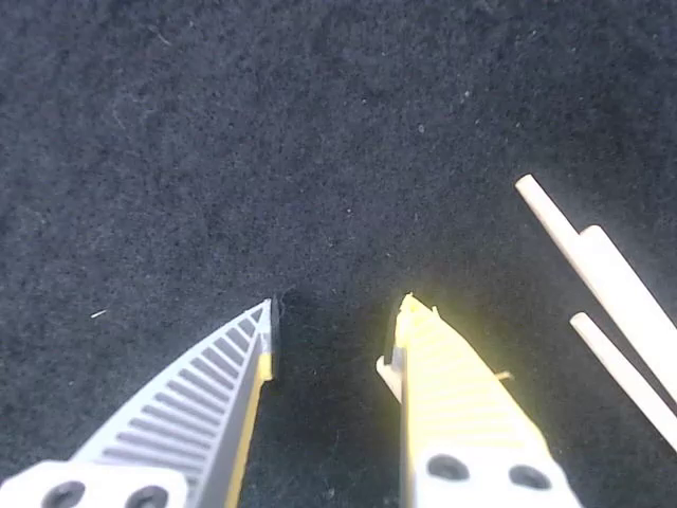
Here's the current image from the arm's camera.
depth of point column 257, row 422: 0.126 m.
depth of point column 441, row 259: 0.126 m.
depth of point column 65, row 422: 0.122 m.
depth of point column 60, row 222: 0.117 m.
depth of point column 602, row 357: 0.130 m.
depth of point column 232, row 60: 0.116 m.
